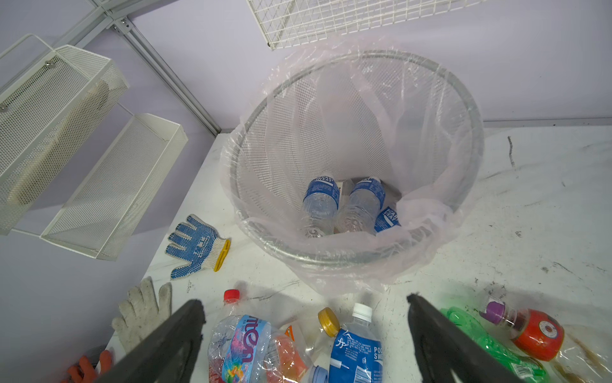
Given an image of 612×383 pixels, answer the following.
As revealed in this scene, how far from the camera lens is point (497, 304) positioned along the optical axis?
0.30 m

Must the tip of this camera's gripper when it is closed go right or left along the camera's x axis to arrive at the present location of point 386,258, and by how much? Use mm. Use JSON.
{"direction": "right", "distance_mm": 60}

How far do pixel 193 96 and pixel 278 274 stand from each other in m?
0.61

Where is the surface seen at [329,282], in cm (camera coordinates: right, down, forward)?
(2.3, 7.6, 18.1)

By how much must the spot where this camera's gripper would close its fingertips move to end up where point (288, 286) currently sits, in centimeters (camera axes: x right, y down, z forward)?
(-2.8, 14.8, 35.7)

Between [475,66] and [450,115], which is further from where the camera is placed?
[475,66]

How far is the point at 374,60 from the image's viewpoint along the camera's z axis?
27.6 cm

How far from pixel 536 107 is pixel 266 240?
0.60 m

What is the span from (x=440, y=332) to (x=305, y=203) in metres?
0.32

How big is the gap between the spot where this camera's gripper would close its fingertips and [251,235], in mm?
120

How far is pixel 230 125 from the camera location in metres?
0.80

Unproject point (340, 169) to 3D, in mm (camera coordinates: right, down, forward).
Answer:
(82, -31, 462)

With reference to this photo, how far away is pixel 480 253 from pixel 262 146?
40.4 centimetres

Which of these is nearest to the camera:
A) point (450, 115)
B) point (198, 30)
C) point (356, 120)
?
point (450, 115)

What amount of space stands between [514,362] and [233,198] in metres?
0.38

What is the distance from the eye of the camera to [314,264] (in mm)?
172

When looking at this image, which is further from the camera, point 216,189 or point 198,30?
point 216,189

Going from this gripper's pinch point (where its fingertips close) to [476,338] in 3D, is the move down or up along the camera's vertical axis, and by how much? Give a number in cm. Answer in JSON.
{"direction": "down", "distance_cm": 13.4}

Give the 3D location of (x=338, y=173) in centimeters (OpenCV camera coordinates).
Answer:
(7.7, -2.5, 46.8)

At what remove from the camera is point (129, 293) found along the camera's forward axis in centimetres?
57.2

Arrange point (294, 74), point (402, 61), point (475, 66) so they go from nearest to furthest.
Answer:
point (402, 61) → point (294, 74) → point (475, 66)

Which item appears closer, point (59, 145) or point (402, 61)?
point (402, 61)

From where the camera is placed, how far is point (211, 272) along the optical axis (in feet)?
1.74

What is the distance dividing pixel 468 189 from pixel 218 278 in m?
0.53

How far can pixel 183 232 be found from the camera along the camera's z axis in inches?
24.47

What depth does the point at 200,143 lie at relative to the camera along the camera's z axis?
78.3 cm

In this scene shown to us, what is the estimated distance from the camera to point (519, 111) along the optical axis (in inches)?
18.12
